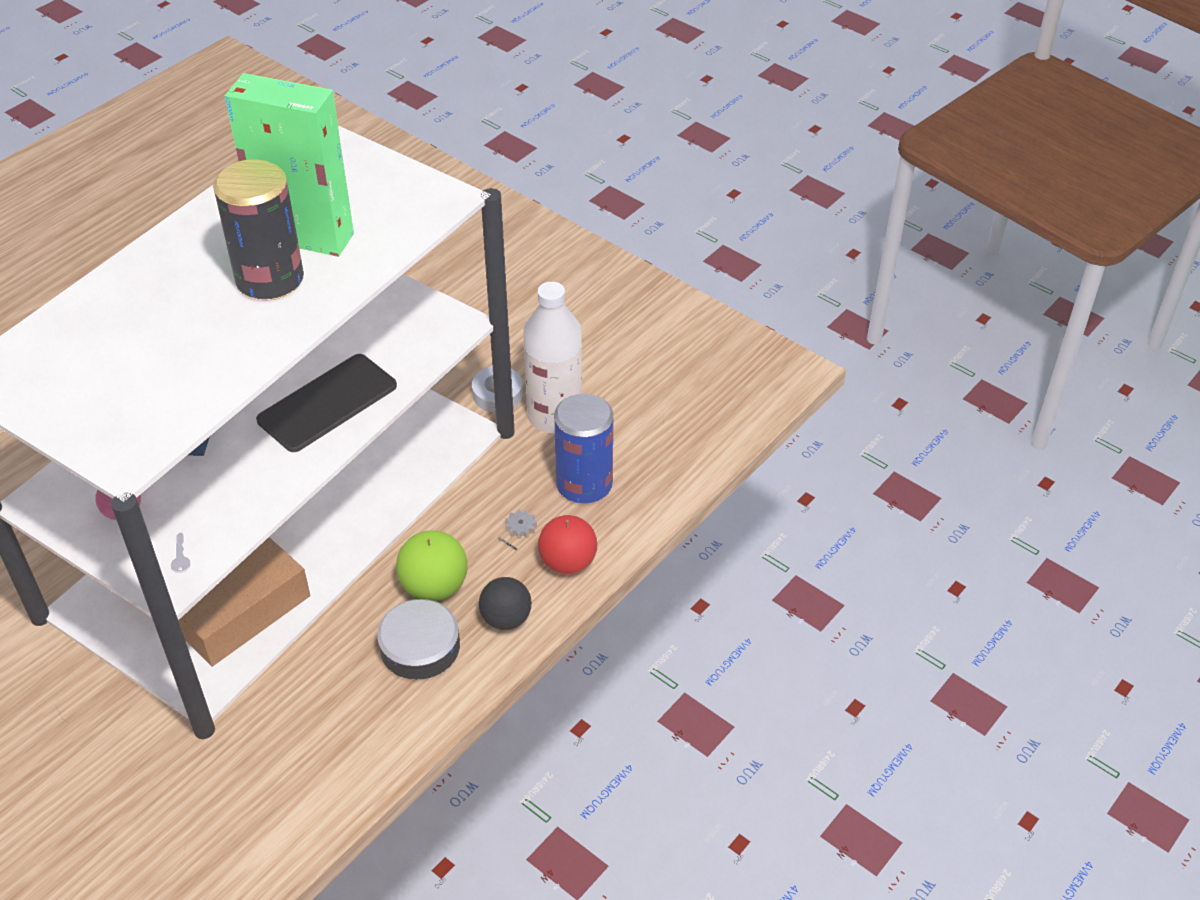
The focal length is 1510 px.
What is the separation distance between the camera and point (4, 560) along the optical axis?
60.90 inches

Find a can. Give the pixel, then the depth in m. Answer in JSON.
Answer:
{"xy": [584, 448], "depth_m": 1.673}

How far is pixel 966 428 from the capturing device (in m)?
2.75

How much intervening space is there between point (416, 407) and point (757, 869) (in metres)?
0.86

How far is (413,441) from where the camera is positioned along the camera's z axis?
5.920ft

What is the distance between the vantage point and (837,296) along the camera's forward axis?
2.99 metres

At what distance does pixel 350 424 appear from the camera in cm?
158.1

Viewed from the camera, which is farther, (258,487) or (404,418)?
(404,418)

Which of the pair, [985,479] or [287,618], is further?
[985,479]

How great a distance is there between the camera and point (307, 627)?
1.63 meters

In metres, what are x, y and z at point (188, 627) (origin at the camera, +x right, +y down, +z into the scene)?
(-0.426, 0.184, 1.566)

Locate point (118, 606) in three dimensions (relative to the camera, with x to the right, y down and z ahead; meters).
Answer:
(-0.521, 0.169, 1.639)

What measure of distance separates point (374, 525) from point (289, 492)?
0.694 ft

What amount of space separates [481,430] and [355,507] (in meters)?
0.18

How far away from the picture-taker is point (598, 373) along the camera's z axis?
1892 millimetres

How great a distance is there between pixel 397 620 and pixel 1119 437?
5.375 ft

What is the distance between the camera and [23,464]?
70.35 inches

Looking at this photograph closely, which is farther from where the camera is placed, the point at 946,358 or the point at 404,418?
the point at 946,358
